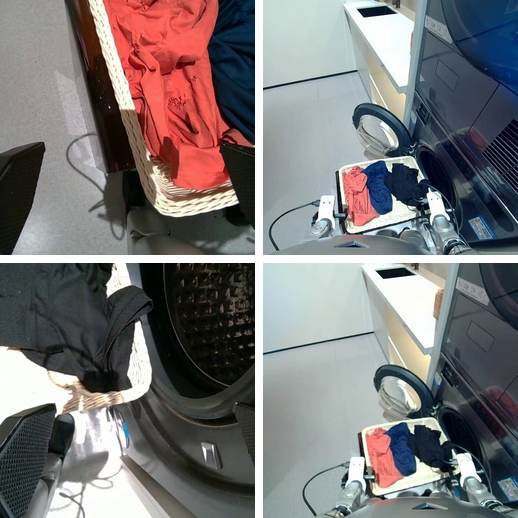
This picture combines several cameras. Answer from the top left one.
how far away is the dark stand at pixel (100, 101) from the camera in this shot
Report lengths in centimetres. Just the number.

28.2

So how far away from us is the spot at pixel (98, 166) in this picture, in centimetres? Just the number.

62.5

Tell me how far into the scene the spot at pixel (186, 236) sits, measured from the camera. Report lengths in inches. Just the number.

23.5

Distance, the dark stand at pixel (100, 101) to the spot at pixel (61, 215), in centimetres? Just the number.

46.8

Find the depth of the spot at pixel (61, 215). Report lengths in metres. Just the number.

0.603

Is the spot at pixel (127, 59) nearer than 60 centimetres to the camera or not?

Yes.

